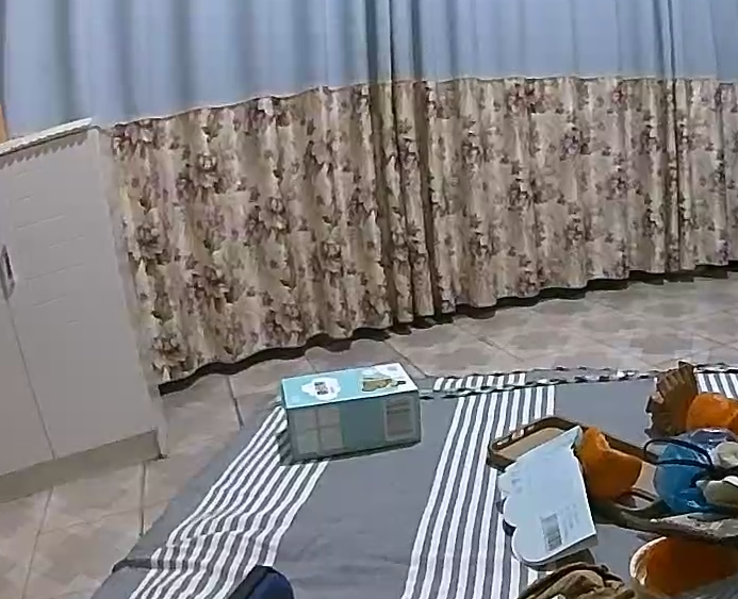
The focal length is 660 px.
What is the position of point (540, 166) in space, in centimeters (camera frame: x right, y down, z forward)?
(68.7, -56.1, 263.6)

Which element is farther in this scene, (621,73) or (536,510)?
(621,73)

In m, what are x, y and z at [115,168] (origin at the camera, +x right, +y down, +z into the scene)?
(-0.902, -0.462, 2.151)

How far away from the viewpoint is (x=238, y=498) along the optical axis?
0.469 m

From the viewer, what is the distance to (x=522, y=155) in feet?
8.556

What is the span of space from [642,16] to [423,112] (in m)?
1.117

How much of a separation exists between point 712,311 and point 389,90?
1.513 metres

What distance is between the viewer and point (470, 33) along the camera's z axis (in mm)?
2445

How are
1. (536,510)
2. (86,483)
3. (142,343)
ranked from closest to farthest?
(536,510) < (86,483) < (142,343)

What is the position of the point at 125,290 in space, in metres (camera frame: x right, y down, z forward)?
(-0.676, -0.040, 1.726)

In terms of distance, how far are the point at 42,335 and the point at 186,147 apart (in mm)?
902

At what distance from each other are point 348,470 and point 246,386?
1.819 meters

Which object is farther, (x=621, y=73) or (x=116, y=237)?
(x=621, y=73)

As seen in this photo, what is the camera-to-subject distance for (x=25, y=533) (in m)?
1.455

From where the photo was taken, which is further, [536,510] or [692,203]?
[692,203]

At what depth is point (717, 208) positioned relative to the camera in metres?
2.806

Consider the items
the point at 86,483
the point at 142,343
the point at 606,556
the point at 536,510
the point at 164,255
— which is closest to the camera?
the point at 606,556

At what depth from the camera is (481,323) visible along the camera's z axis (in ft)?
8.373

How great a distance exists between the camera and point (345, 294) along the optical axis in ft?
8.262

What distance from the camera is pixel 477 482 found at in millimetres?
444

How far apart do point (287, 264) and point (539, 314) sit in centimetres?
102.2

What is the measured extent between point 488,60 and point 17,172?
1775 mm

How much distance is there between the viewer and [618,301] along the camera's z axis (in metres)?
2.606
